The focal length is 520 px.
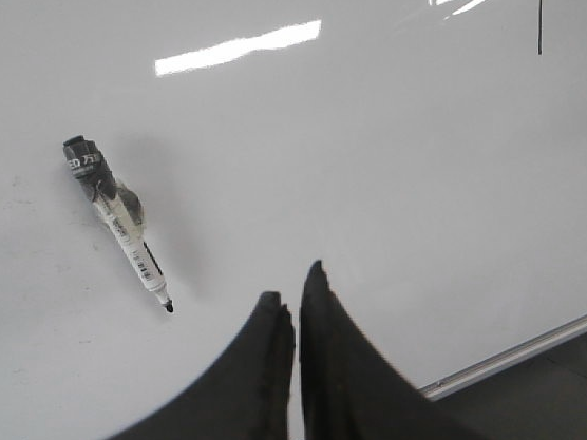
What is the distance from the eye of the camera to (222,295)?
402 mm

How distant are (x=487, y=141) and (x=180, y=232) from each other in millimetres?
265

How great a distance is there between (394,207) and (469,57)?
135 millimetres

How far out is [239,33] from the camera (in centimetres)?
36.3

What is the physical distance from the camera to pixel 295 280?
417mm

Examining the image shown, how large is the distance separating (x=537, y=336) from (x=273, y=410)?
19.80 inches

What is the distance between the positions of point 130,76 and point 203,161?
0.245 ft

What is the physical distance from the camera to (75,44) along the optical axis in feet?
1.098

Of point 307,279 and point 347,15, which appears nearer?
point 307,279

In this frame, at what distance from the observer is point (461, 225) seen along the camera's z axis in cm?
45.0

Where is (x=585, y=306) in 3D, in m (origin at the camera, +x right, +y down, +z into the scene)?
(0.287, 0.085, 0.512)

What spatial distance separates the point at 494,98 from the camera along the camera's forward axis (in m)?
0.430

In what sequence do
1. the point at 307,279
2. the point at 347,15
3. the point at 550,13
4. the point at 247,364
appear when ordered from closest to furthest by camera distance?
the point at 247,364 → the point at 307,279 → the point at 347,15 → the point at 550,13

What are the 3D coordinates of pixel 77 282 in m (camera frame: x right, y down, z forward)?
(-0.151, 0.044, 0.369)

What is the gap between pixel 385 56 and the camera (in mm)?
397

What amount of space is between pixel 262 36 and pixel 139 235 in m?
0.164

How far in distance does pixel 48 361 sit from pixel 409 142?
12.47 inches

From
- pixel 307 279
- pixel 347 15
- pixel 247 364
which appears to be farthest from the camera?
pixel 347 15

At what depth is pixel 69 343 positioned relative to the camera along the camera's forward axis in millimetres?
377

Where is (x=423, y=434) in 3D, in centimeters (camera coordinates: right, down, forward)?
(1.5, 2.5, 6.2)

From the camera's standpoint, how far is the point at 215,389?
0.074 metres

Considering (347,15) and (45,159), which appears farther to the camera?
(347,15)
